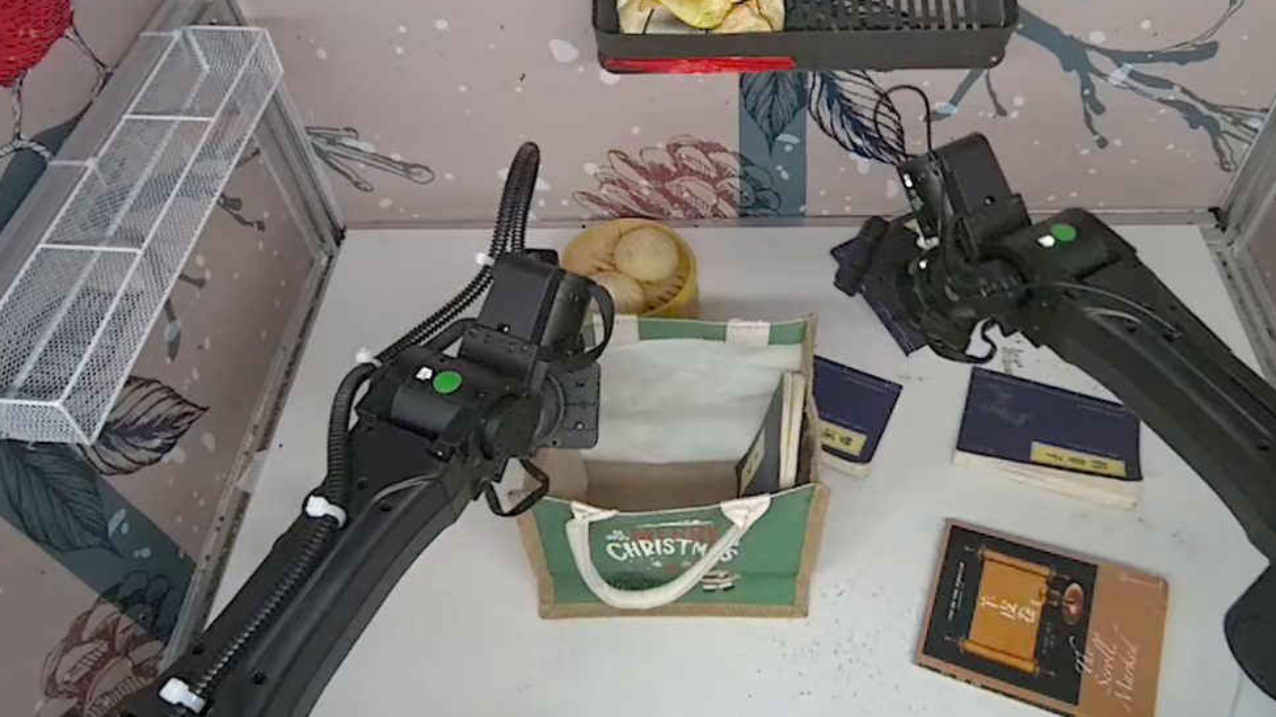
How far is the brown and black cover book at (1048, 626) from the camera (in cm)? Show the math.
Edge pixels: (1027, 704), (1070, 548)
Real size ≈ 15.3 cm
Size in the image = √((1070 - 1027)² + (704 - 548)²) = 162 px
Focal length ≈ 950 px
Depth = focal length × real size / size in the image = 950 × 15.3 / 162 = 89.7 cm
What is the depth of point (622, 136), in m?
1.186
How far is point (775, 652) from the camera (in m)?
0.883
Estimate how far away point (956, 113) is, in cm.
117.0
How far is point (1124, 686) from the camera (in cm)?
84.6
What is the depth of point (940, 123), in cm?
117.5
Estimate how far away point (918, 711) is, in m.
0.845
